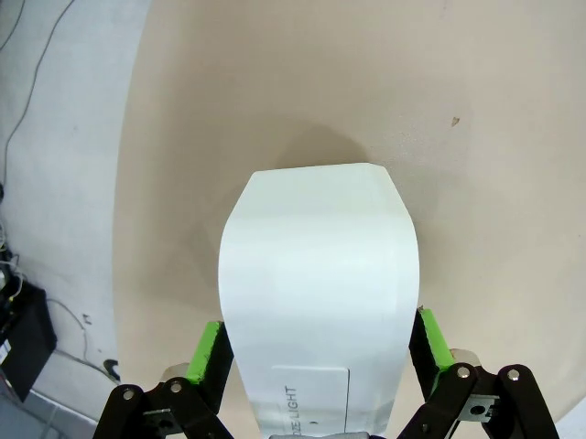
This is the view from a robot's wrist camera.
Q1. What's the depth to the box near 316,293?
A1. Approx. 7.4 centimetres.

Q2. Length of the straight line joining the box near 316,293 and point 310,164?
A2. Approx. 7.2 centimetres.

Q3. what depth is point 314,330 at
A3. Approx. 7.8 centimetres.

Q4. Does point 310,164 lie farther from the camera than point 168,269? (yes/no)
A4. No.

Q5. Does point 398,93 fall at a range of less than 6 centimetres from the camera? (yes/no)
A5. No.

